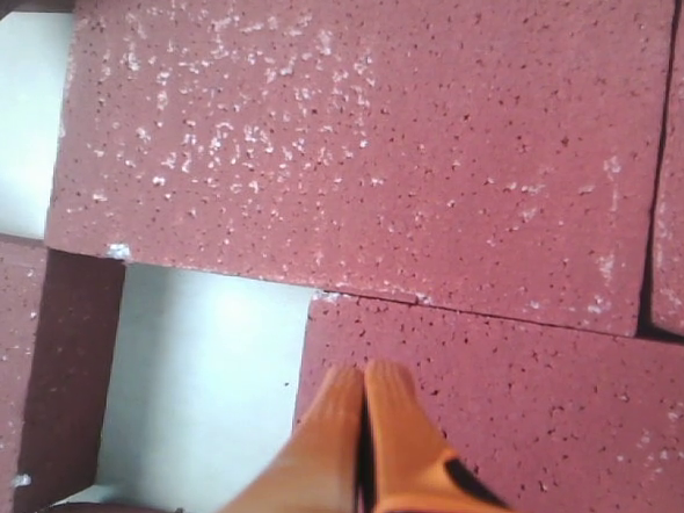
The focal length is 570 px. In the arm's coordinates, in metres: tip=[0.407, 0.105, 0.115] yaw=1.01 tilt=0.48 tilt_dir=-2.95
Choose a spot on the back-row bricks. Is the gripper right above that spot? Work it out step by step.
Back-row bricks: at (394, 221)
Spot straight below the gripper: (441, 346)
Error right in the picture ≈ -0.018 m
Error up in the picture ≈ 0.043 m
Picture right, in the arm's axes = (cos(yaw), sin(yaw)) = (cos(1.01), sin(1.01)) = (0.532, 0.847)
Picture up, in the arm's axes = (-sin(yaw), cos(yaw)) = (-0.847, 0.532)
Move = error right × picture right + error up × picture up = -0.018 × (0.532, 0.847) + 0.043 × (-0.847, 0.532) = (-0.046, 0.008) m
New position = tip + move = (0.407, 0.105) + (-0.046, 0.008) = (0.361, 0.113) m
Distance to move = √((-0.046)² + 0.008²) = 0.047 m
Lined up (within 0.02 m)? 0.047 ≥ 0.02, so no
